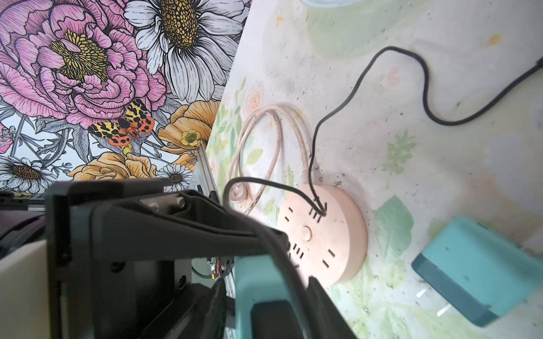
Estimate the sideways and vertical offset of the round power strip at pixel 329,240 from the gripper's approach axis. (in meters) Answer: 0.06 m right, then 0.04 m down
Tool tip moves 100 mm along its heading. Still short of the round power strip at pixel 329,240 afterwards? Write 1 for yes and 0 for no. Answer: 0
